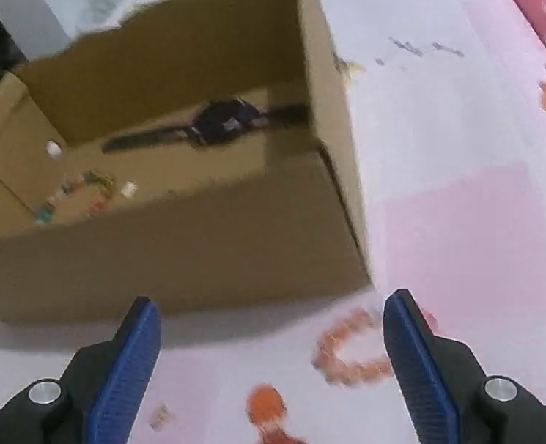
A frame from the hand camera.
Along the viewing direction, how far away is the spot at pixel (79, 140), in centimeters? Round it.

43 centimeters

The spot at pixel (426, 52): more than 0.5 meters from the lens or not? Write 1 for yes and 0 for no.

0

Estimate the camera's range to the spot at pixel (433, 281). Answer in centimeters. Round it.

23 centimeters

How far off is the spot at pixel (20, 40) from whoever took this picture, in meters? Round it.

1.59 meters

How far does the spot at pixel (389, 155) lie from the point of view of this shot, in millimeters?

290 millimeters

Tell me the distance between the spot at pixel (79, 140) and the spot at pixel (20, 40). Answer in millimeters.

1602 millimeters

